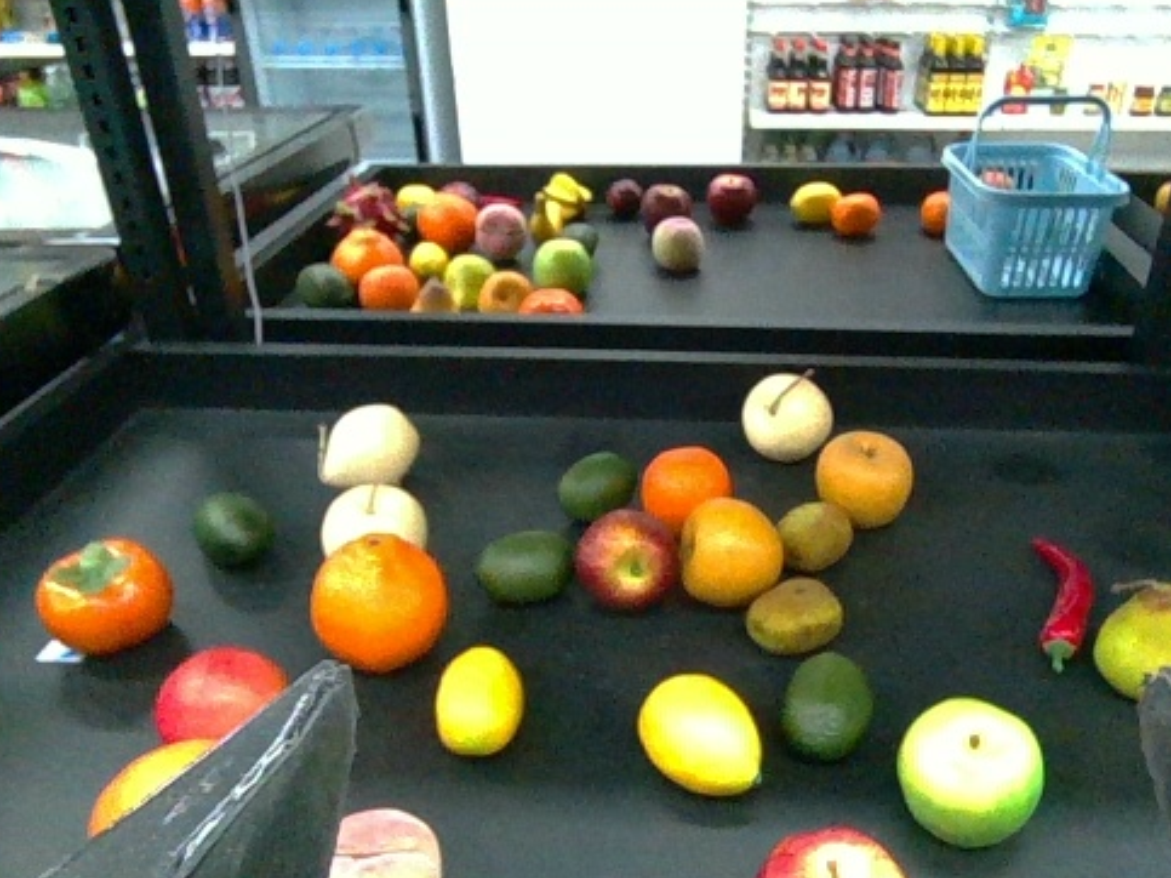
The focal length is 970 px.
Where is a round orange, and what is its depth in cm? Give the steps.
Location: (728, 544)
Edges: (730, 498), (730, 607)
Span in pixels = 607 - 498 = 109 px
Actual span: about 8.6 cm
Distance from the camera = focal length * actual span / span in pixels = 970 * 8.6 / 109 = 76.5 cm
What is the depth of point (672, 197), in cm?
159.8
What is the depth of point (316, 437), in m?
1.003
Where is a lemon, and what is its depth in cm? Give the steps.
Location: (697, 728)
Edges: (699, 675), (699, 794)
Span in pixels = 794 - 675 = 119 px
Actual span: about 7.5 cm
Distance from the camera = focal length * actual span / span in pixels = 970 * 7.5 / 119 = 61.1 cm
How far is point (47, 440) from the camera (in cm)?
92.3
